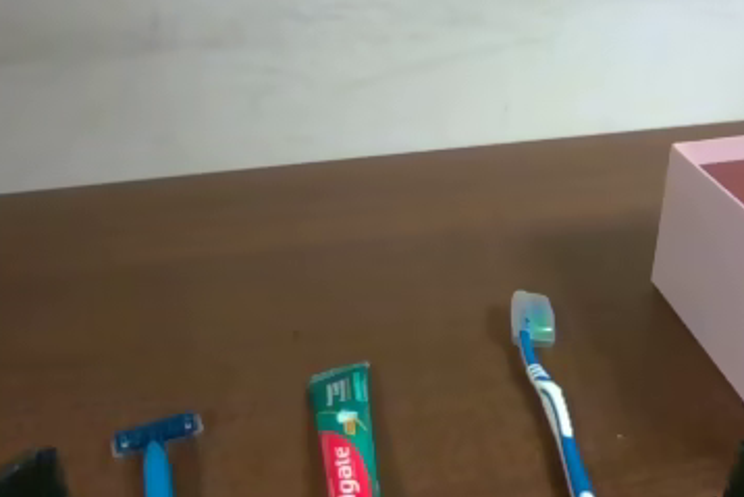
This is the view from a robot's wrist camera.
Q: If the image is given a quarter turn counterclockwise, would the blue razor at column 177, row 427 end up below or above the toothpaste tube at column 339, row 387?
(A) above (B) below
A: B
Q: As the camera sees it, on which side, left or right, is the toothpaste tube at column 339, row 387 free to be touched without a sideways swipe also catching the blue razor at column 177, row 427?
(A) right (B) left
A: A
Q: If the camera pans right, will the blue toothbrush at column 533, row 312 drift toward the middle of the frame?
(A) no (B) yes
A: B
